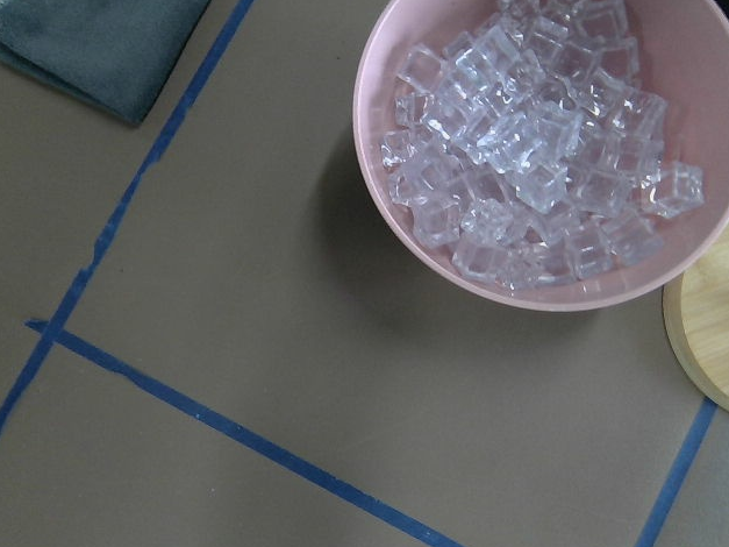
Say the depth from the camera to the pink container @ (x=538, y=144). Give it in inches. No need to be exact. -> about 12 inches
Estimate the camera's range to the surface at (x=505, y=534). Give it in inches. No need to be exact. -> about 13 inches
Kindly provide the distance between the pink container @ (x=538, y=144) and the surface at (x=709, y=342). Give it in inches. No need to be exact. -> about 7 inches
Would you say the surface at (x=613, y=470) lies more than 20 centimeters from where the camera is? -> yes
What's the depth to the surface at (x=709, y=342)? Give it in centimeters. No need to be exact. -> about 34 centimeters
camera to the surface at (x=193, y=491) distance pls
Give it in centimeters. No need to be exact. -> about 35 centimeters
